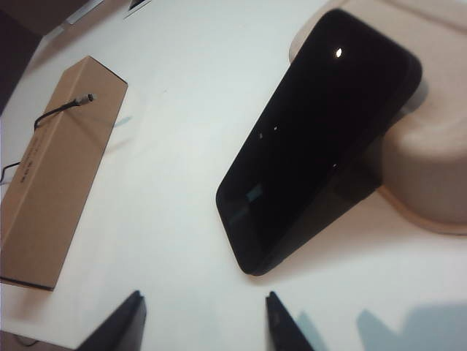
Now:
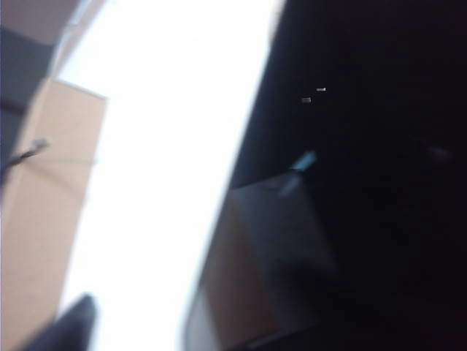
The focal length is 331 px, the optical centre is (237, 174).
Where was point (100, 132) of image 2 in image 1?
[121, 104]
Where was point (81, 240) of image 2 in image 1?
[100, 177]
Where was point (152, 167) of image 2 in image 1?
[180, 121]
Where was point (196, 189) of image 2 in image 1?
[220, 128]
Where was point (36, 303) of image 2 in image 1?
[59, 216]
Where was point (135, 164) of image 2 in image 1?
[163, 121]
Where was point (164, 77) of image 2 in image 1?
[192, 69]
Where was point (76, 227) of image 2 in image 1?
[94, 169]
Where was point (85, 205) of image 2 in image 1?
[104, 153]
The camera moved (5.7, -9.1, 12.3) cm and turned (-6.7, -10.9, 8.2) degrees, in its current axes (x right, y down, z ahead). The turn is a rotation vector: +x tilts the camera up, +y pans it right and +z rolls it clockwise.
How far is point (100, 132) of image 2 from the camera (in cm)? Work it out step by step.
Same point in image 1: (121, 104)
Lens distortion: small
Without the rotation = (121, 104) rotated by (6.7, 10.9, -8.2) degrees = (174, 80)
Disparity in x = 174 - 100 = 74 px
Pixels from centre = 174 - 237 = -63 px
Depth = (focal length * move right - pixels from centre * move ahead) / disparity = (331 * 5.7 - (-63) * 12.3) / 74 = (1886.7 - (-774.9)) / 74 = 2661.6 / 74 = 36.0 cm
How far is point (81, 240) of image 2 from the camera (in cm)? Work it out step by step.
Same point in image 1: (100, 177)
Lens distortion: small
Without the rotation = (100, 177) rotated by (6.7, 10.9, -8.2) degrees = (168, 153)
Disparity in x = 168 - 81 = 87 px
Pixels from centre = 168 - 237 = -69 px
Depth = (focal length * move right - pixels from centre * move ahead) / disparity = (331 * 5.7 - (-69) * 12.3) / 87 = (1886.7 - (-848.7)) / 87 = 2735.4 / 87 = 31.4 cm
